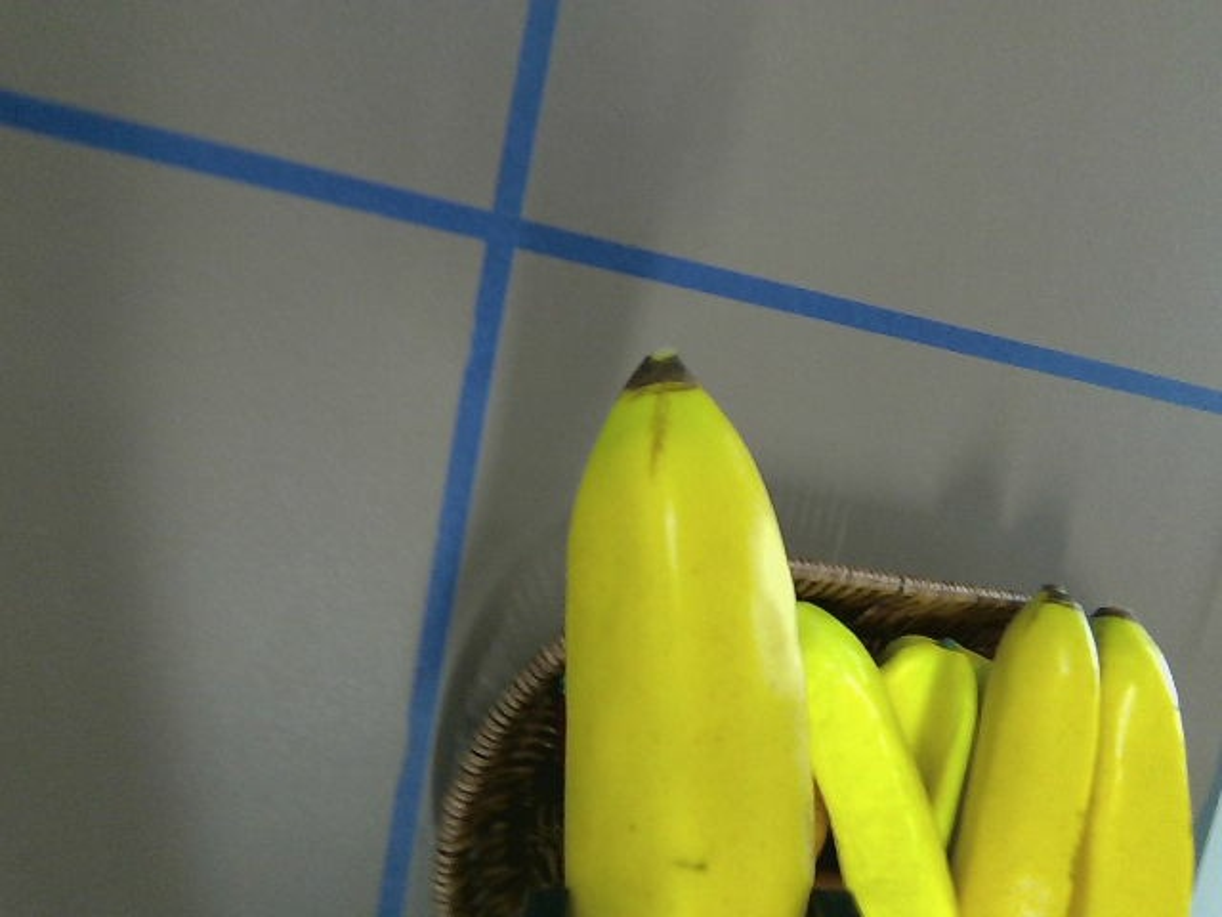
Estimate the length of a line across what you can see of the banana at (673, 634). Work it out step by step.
Actual span ~ 3.8 cm
Edge pixels: (566, 634), (795, 634)
Apparent span = 795 - 566 = 229 px
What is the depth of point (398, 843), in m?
0.345
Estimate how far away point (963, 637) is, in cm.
36.7
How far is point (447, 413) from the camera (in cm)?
31.5
